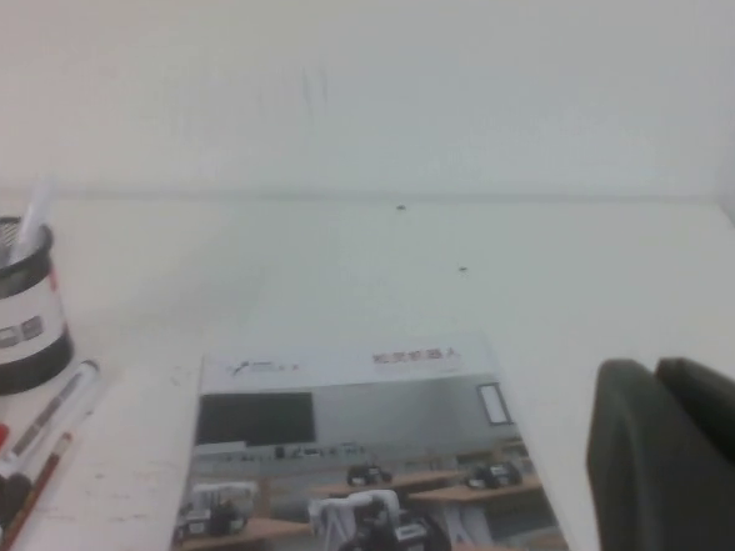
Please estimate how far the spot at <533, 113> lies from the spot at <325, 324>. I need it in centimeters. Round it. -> 32 centimetres
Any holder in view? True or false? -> true
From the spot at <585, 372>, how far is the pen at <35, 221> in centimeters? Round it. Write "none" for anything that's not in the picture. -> 41 centimetres
